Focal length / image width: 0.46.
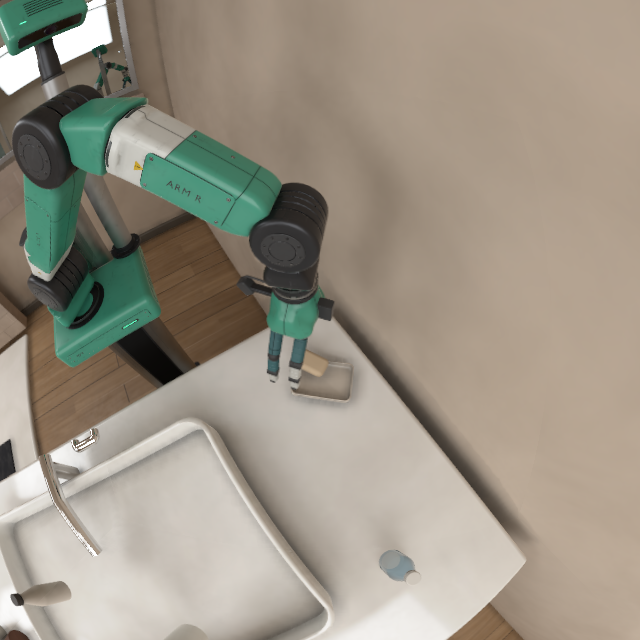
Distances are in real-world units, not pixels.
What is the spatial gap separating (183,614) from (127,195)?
2.44 metres

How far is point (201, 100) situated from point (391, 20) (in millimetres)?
1094

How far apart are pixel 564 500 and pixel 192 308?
1.97 metres

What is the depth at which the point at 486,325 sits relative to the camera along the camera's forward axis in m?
0.39

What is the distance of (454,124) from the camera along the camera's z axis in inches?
10.55

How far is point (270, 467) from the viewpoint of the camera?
1.754 ft

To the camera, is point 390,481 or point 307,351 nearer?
point 390,481

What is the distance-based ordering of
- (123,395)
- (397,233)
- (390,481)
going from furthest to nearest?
(123,395) > (390,481) > (397,233)

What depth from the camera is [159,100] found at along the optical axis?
138.8 centimetres

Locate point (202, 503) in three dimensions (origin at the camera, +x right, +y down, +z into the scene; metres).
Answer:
(-0.239, 0.373, 0.481)

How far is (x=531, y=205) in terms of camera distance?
0.799 ft

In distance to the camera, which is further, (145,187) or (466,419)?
(466,419)

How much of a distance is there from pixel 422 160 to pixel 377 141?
0.294ft

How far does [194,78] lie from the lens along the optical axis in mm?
884

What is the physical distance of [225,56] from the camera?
593 millimetres

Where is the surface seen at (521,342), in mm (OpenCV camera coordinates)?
(279, 31, 339)

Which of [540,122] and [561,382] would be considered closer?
[540,122]

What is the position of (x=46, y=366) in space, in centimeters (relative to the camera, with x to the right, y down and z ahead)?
(-200.1, 34.0, 146.2)

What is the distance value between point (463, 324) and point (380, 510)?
1.293 feet

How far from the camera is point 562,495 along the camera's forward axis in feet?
1.10

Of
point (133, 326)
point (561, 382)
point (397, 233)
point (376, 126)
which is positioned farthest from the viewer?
point (133, 326)

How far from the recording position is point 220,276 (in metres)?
1.92

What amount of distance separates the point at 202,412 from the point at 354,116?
0.65 m
